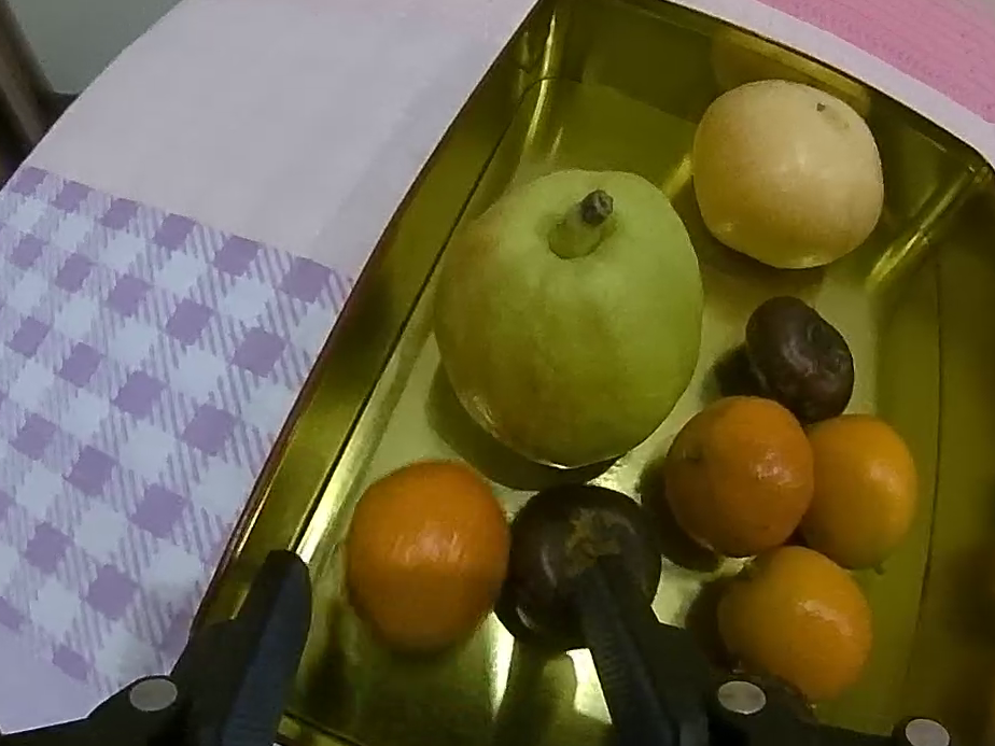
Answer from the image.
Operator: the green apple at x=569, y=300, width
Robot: 6 cm.
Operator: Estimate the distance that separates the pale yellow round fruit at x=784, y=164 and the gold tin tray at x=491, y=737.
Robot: 17 cm.
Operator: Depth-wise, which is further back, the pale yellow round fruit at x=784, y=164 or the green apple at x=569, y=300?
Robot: The pale yellow round fruit.
